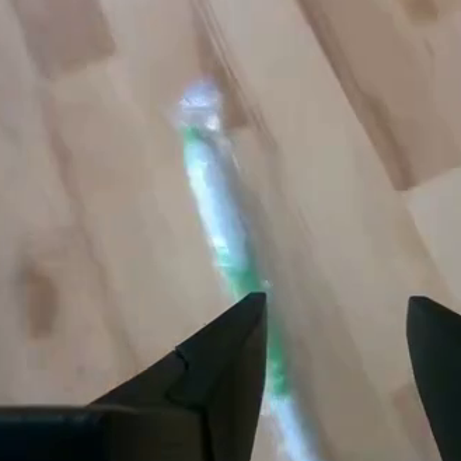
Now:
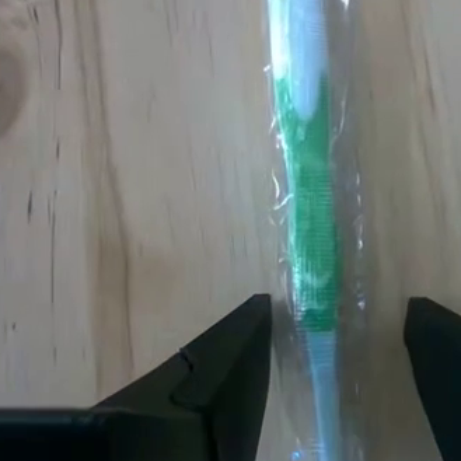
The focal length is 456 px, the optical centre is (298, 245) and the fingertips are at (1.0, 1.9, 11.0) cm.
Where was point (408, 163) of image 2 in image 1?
[307, 277]
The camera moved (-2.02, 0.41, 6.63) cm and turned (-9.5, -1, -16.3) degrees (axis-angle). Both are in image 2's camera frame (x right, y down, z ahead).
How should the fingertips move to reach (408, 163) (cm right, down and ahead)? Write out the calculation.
In image 1: (307, 277)
Lens distortion: small
Corrected for the turn = (307, 277) rotated by (9.5, 1, 16.3) degrees = (316, 205)
Shift in x = 316 - 408 = -92 px
Pixels from centre = 316 - 298 = 18 px
Depth = (focal length × move right - pixels from centre × move ahead) / shift = (456 × (-2.02) - 18 × 6.63) / (-92) = (-921.12 - 119.34) / (-92) = -1040.46 / (-92) = 11.3 cm
Right of the camera = (x - centre x) × depth / focal length = (408 - 298) × 11.3 / 456 = 2.7 cm
Down from the camera = (y - centre y) × depth / focal length = (163 - 245) × 11.3 / 456 = -2.0 cm
From the fingertips = (right, down, depth) - fingertips = (2.7, -2.0, 11.3) - (1.0, 1.9, 11.0) = (1.7, -3.9, 0.3) cm
Between the fingers? no
